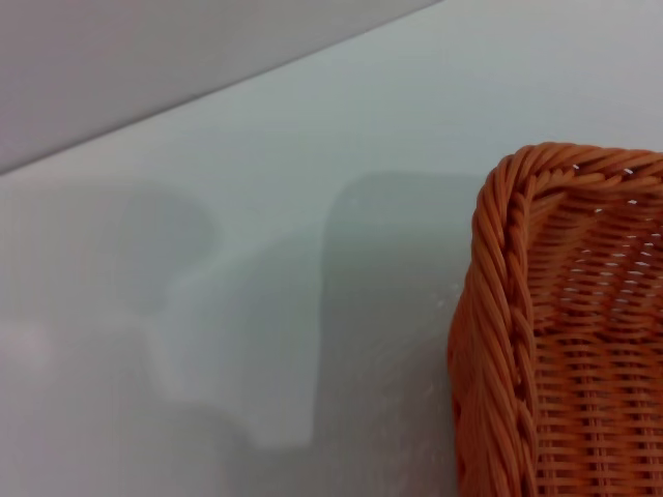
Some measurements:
[request] how about point (235, 293), is it farther than 60 cm from the camera
Return a boolean.
[reply] false
[request] What depth would a depth sensor at the camera report for the orange basket at (559, 343)? In cm, please. Reply in plain English.
[reply] Looking through the camera, the orange basket at (559, 343) is about 28.0 cm away.
[request] Let me know the depth of point (291, 387). In cm, please. Reply in plain English.
[reply] In camera coordinates, point (291, 387) has a depth of 24.9 cm.
[request] If you stretched a string from point (192, 123) straight to the orange basket at (559, 343), how long would it be? In cm, please. Reply in plain English.
[reply] The distance from point (192, 123) to the orange basket at (559, 343) is 18.9 cm.
